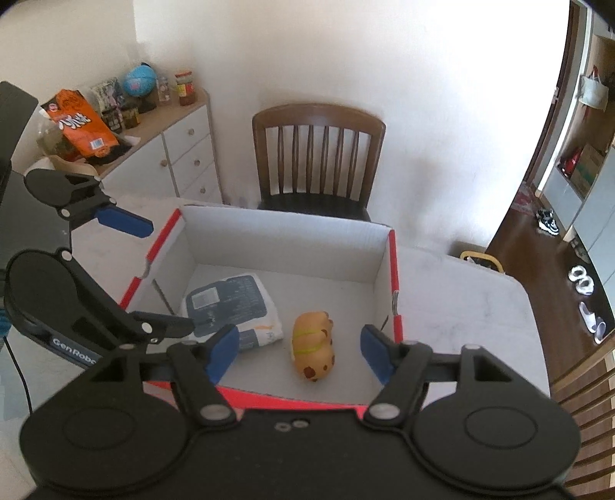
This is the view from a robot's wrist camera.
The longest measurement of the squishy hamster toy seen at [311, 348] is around 7.9 cm.
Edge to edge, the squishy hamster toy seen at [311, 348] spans 4.6 cm.
